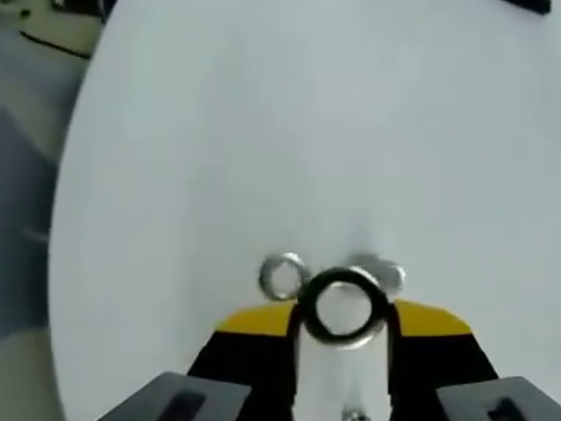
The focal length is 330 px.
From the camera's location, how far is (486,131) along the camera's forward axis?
0.232 metres

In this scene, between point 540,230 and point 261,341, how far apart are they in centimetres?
26.3

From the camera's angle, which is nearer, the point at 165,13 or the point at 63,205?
the point at 63,205

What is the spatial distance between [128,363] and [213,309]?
87 millimetres

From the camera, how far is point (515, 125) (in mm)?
233

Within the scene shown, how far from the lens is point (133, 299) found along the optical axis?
0.219 meters

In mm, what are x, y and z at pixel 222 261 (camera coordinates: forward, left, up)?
(222, 40, -35)

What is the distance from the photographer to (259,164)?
0.760ft

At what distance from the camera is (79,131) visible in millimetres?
239

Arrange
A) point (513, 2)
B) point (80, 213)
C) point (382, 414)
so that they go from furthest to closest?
point (513, 2), point (80, 213), point (382, 414)

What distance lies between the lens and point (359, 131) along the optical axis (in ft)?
0.767

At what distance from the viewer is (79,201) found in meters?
0.230

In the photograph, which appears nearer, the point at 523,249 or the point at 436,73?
the point at 523,249

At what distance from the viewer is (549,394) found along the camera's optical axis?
195 millimetres

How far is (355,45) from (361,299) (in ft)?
0.669

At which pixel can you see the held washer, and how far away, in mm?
(338,307), 216 mm

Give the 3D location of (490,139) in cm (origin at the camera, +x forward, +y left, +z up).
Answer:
(23.1, -17.7, 5.6)

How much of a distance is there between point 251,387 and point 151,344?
0.179m
